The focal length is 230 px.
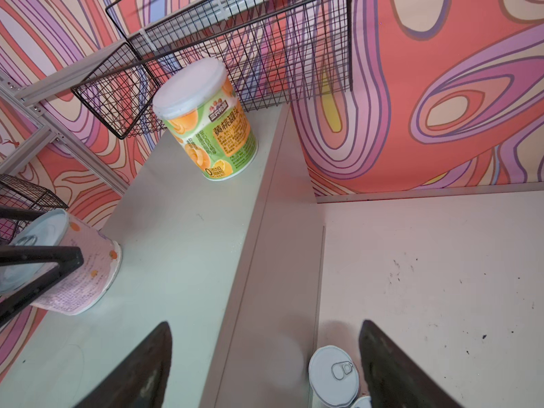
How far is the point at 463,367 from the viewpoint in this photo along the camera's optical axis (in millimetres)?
368

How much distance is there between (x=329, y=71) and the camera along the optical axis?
421mm

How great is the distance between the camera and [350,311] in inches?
18.03

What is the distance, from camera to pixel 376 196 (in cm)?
59.2

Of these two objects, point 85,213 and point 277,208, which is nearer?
point 277,208

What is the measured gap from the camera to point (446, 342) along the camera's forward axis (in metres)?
0.390

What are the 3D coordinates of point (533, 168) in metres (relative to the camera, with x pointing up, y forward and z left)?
(0.067, 0.487, -0.525)

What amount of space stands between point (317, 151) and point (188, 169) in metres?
0.353

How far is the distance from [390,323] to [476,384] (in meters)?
0.123

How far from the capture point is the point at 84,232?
0.204 meters

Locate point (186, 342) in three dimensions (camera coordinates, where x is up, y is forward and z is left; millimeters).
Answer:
(-93, 161, 62)

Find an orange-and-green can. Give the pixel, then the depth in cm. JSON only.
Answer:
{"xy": [209, 126], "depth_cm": 20.4}

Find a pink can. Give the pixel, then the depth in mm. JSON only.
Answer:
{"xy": [83, 269], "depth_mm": 196}

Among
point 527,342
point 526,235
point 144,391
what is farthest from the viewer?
point 526,235

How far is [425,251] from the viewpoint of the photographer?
1.568ft

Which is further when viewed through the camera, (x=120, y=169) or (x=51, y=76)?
(x=120, y=169)

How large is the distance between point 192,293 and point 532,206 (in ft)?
2.079

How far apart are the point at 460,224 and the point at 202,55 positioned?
0.608 meters

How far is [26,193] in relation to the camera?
0.560 m
